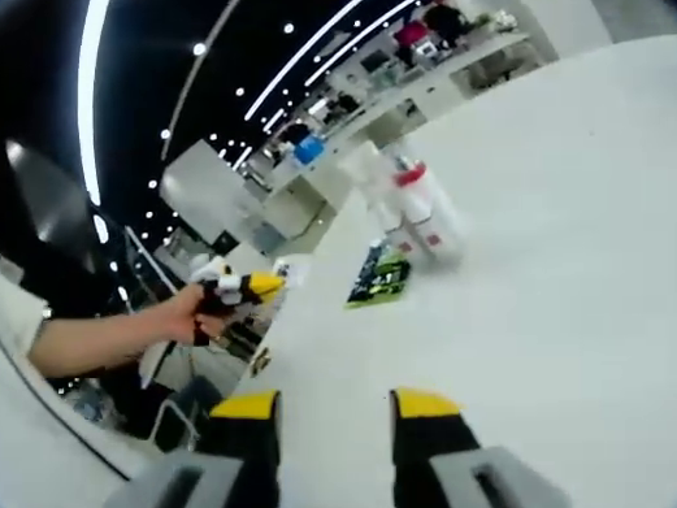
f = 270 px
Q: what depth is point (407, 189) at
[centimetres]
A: Depth: 30.7cm.
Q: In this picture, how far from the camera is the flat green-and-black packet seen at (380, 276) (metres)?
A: Approximately 0.431m.
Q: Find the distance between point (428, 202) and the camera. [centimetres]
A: It's roughly 30.2cm from the lens.
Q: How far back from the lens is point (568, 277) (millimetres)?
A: 191mm from the camera.
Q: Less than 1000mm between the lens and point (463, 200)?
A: Yes
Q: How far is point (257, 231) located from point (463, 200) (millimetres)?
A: Approximately 4207mm.
